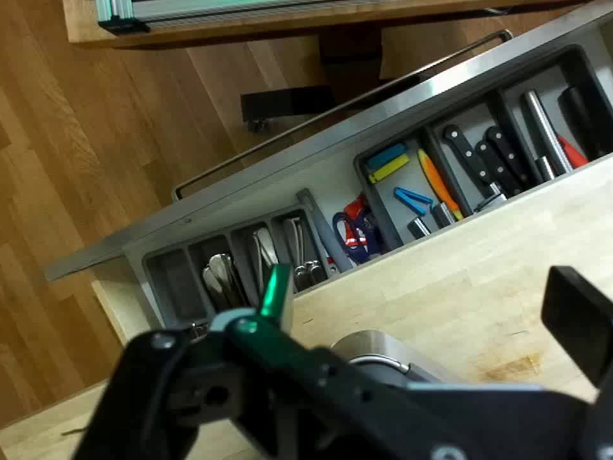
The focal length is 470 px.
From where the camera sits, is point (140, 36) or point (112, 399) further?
point (140, 36)

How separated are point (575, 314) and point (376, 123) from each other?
40.5cm

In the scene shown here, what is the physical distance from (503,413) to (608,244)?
0.48 m

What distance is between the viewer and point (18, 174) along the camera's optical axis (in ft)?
5.10

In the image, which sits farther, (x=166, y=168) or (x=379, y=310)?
(x=166, y=168)

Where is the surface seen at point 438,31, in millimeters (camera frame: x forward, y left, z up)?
(1343, -382, 574)

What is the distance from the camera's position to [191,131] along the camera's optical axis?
1466 millimetres

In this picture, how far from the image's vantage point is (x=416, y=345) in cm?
51.0

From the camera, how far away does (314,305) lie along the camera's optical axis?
1.698ft

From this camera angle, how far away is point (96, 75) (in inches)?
58.56

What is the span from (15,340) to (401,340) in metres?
1.57

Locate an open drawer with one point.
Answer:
(272,192)

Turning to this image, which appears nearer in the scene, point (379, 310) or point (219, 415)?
point (219, 415)

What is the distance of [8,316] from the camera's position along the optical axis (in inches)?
63.73

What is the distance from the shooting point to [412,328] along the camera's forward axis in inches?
20.01

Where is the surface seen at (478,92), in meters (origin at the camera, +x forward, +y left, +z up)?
(0.630, -0.235, 0.187)

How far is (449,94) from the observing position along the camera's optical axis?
547 millimetres

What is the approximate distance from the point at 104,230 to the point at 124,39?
1.15 m

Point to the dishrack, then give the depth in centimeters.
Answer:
(375, 345), 41.2 centimeters
